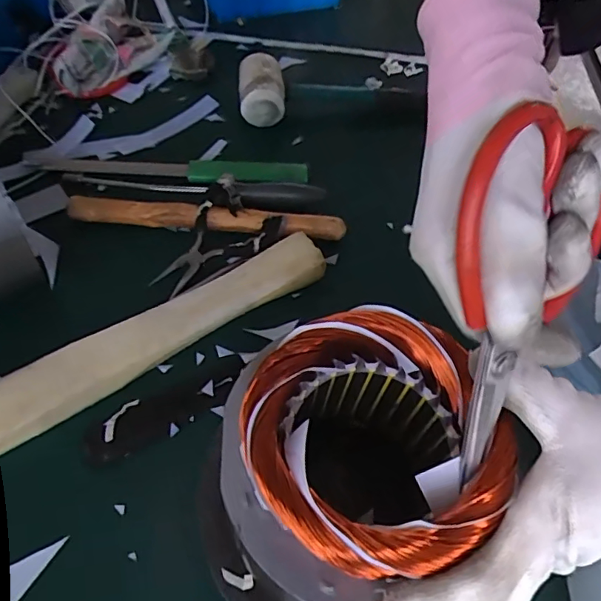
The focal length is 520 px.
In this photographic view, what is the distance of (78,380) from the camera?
0.36 metres

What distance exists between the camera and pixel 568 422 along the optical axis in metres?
0.23

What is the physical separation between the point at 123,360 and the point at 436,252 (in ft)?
0.81

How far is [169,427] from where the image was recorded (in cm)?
36.7

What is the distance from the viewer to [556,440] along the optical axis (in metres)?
0.23

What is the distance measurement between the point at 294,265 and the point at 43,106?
327 millimetres

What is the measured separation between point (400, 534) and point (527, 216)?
13.5cm

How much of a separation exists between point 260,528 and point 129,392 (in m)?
0.18

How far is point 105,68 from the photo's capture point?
54.0 centimetres

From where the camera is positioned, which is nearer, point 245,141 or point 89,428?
point 89,428

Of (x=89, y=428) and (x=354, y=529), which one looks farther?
(x=89, y=428)

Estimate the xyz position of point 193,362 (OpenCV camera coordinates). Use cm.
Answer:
(-8.3, 4.8, 40.1)

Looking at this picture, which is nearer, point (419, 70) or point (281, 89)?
point (281, 89)

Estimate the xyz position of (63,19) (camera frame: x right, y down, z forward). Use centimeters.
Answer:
(-24.9, -29.5, 54.3)

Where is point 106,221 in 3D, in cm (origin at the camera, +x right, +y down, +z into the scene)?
(-17.1, -7.0, 45.7)

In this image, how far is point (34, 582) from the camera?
1.018 feet

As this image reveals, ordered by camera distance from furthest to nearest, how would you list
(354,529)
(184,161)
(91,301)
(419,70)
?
1. (419,70)
2. (184,161)
3. (91,301)
4. (354,529)

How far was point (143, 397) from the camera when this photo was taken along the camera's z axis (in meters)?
0.37

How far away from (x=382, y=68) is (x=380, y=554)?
58.4cm

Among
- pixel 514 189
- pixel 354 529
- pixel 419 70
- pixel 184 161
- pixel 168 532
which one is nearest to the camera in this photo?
pixel 514 189

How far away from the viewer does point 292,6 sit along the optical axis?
0.67m

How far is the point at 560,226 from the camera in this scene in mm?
205

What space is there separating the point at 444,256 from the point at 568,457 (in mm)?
101
